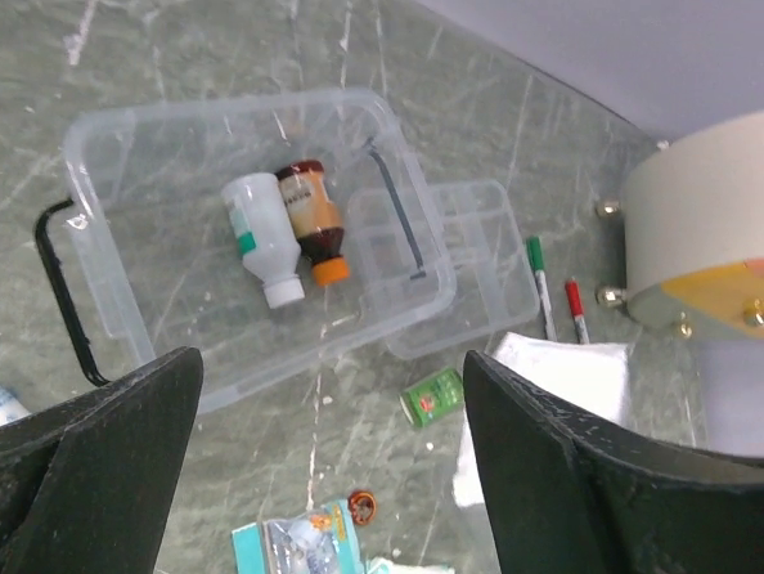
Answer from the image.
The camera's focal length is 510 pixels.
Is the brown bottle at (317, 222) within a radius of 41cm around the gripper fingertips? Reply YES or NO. YES
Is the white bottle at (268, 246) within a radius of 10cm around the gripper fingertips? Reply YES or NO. NO
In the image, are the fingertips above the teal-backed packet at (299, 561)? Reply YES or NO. YES
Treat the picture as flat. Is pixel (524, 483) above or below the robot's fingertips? below
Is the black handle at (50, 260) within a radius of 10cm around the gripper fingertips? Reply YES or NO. NO
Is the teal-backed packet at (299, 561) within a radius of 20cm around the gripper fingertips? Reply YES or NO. NO
